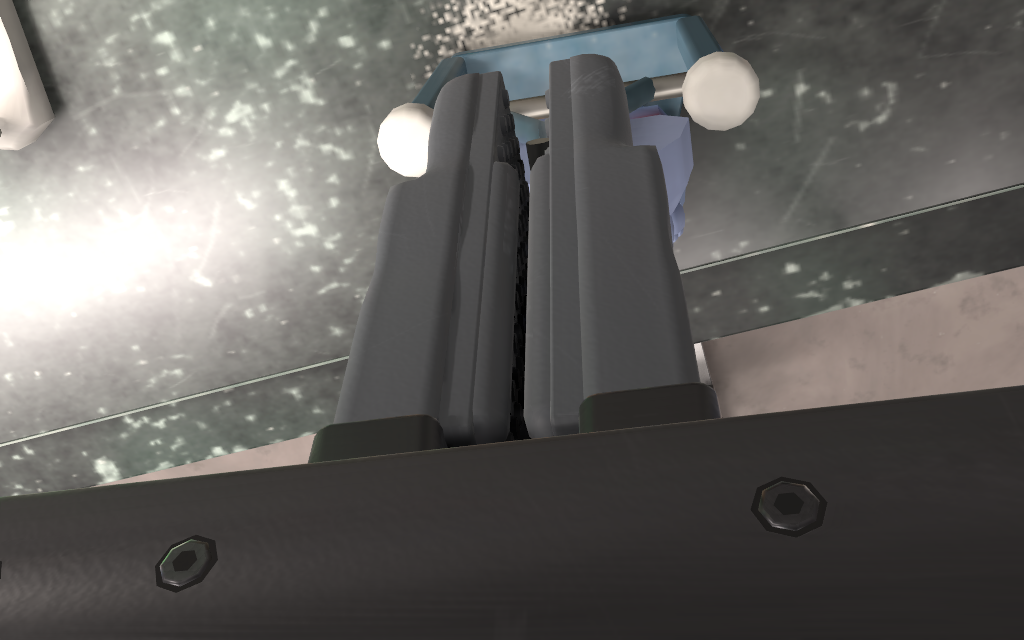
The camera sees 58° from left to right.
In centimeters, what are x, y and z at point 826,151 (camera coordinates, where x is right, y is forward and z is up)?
(10.0, 29.2, 5.4)

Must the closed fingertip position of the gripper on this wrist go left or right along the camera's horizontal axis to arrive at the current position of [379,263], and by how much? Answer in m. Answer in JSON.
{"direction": "left", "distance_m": 0.020}

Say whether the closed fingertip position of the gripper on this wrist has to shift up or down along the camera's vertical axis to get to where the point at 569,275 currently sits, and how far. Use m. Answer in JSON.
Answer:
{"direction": "down", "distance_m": 0.024}

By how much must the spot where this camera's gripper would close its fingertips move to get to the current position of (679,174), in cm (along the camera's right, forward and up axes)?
(2.8, 2.9, -0.1)

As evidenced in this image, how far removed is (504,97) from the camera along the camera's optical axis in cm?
13.9

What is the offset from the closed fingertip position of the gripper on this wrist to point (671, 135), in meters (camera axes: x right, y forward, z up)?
(0.027, 0.031, 0.007)

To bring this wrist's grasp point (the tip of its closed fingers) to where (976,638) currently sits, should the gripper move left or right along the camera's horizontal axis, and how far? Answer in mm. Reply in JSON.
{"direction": "right", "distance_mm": 22}

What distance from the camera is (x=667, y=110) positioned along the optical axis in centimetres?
28.4

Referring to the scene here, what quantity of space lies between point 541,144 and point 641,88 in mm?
77

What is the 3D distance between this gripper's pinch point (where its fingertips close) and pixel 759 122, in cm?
16.1

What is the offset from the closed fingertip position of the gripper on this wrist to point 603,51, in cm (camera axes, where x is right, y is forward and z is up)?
(2.3, 12.7, 5.2)

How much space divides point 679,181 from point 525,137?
0.03m

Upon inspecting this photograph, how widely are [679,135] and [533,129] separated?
29 mm

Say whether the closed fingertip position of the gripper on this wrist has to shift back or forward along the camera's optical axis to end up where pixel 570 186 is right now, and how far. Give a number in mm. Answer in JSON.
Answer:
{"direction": "back", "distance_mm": 37}

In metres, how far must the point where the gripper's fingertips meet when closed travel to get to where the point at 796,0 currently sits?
0.16

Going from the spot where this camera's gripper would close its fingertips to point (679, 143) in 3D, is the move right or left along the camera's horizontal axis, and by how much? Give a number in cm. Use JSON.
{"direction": "right", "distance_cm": 2.8}

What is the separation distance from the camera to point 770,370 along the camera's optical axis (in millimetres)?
1191

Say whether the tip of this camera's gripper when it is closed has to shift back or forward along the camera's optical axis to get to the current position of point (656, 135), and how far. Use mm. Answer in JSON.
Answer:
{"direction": "forward", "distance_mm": 33}

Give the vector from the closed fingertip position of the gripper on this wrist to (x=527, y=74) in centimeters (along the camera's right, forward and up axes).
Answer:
(0.0, 13.2, 4.6)

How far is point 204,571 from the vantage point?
6.6cm
